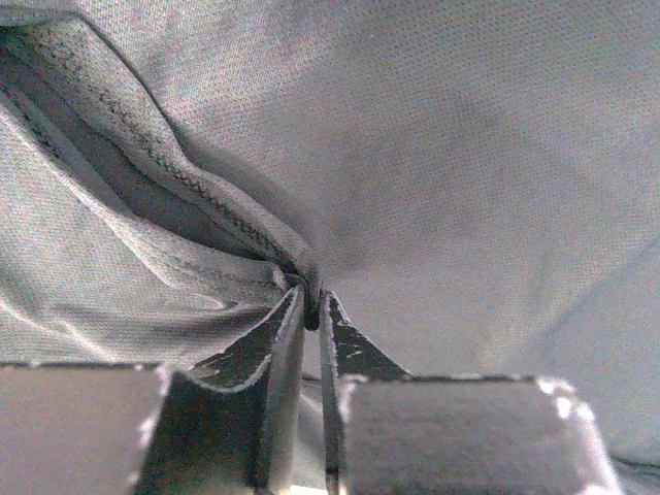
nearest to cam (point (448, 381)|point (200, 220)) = Point (448, 381).
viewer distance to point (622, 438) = 27.6 cm.
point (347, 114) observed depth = 12.5 cm.
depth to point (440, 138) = 13.1 cm.
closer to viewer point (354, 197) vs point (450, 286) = Point (354, 197).
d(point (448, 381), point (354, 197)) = 11.4 cm.
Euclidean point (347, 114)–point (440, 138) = 3.2 cm.
